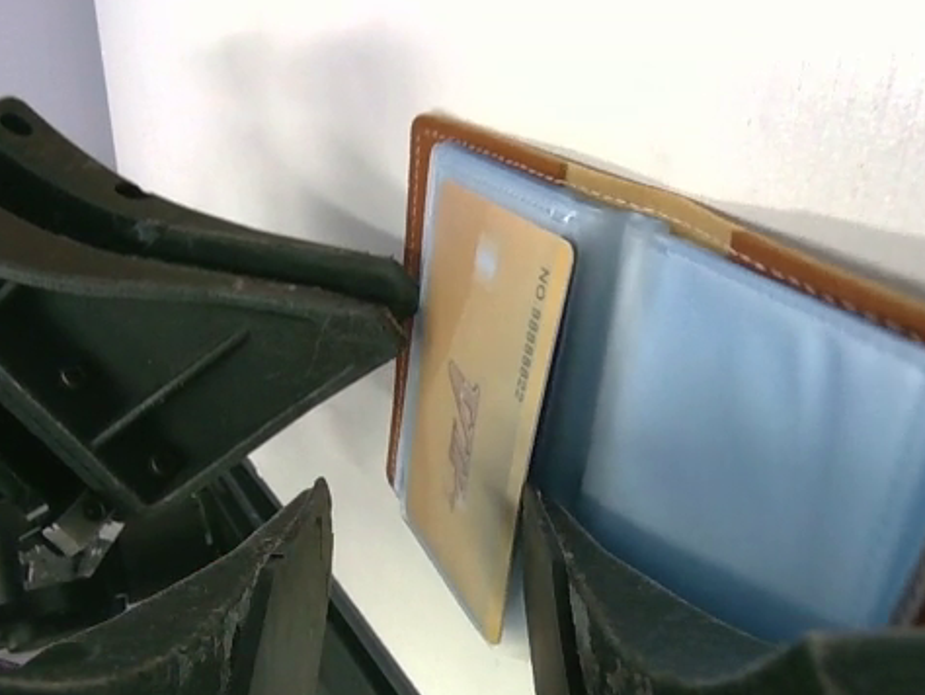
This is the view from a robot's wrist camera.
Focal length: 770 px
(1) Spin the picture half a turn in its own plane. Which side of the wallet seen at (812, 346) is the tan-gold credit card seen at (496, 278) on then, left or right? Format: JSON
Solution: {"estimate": "right"}
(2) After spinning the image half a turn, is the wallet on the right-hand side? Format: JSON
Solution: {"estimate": "no"}
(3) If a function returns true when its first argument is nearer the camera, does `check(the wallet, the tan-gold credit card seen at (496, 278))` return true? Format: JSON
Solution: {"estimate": "yes"}
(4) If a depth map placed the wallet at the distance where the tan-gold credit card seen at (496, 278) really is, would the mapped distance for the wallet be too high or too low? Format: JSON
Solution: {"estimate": "too high"}
